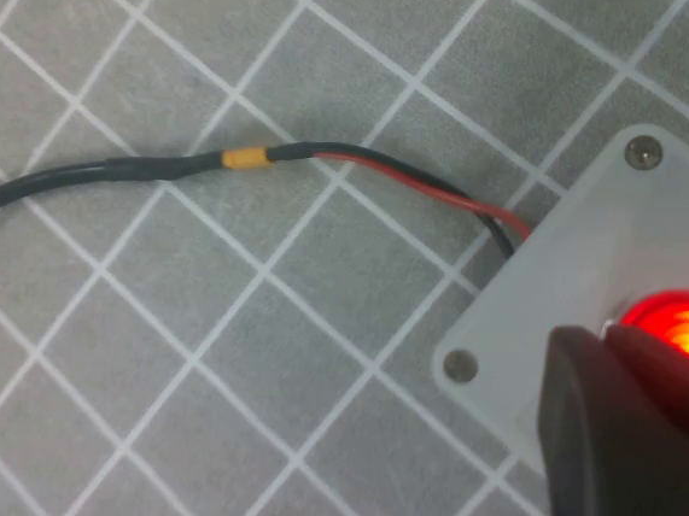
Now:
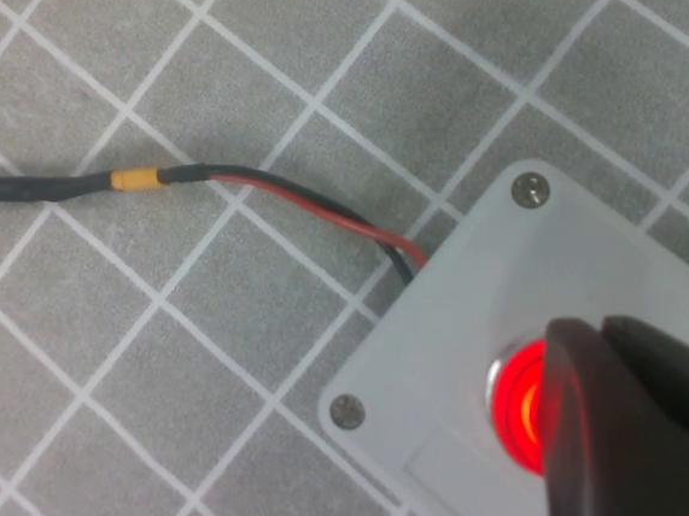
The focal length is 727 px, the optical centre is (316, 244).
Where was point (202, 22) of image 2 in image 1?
[306, 9]
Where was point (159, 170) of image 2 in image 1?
[267, 149]
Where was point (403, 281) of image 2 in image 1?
[502, 251]
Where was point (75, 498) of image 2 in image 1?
[185, 456]
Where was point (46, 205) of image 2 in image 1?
[160, 183]
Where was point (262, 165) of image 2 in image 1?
[363, 143]
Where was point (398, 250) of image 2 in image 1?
[498, 221]
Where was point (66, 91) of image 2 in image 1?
[179, 77]
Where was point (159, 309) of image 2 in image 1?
[264, 280]
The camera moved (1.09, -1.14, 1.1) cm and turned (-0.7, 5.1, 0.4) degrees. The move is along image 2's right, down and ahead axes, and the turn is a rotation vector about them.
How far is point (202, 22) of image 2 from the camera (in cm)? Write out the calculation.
In image 1: (306, 9)
Lens distortion: small
Corrected for the turn = (306, 9) rotated by (0.7, -5.1, -0.4) degrees = (239, -2)
Shift in x = 239 - 202 = 37 px
Pixels from centre = 239 - 316 = -77 px
Depth = (focal length * move right - pixels from centre * move ahead) / shift = (727 * 1.09 - (-77) * 1.1) / 37 = (792.43 - (-84.7)) / 37 = 877.13 / 37 = 23.7 cm
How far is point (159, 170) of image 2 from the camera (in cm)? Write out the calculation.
In image 1: (267, 149)
Lens distortion: small
Corrected for the turn = (267, 149) rotated by (0.7, -5.1, -0.4) degrees = (201, 140)
Shift in x = 201 - 159 = 42 px
Pixels from centre = 201 - 316 = -115 px
Depth = (focal length * move right - pixels from centre * move ahead) / shift = (727 * 1.09 - (-115) * 1.1) / 42 = (792.43 - (-126.5)) / 42 = 918.93 / 42 = 21.9 cm
